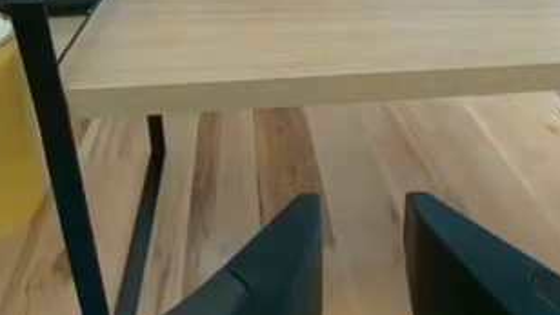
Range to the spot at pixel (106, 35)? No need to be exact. 244 millimeters
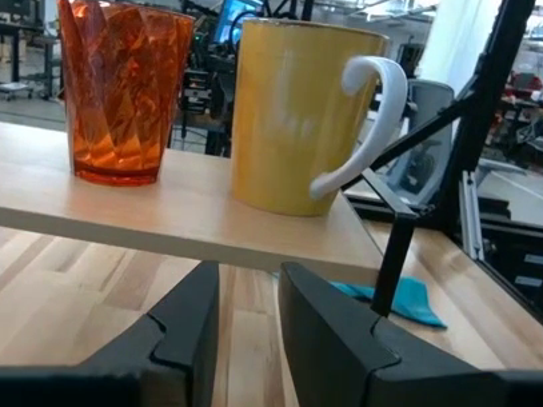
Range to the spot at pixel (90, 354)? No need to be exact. 334 millimeters
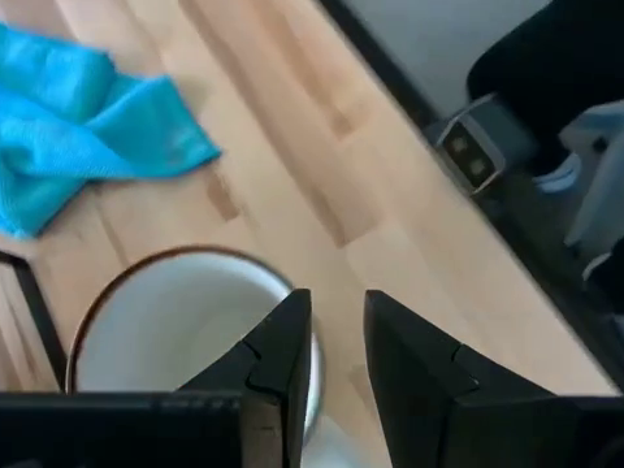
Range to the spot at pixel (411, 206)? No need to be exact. 288 millimeters
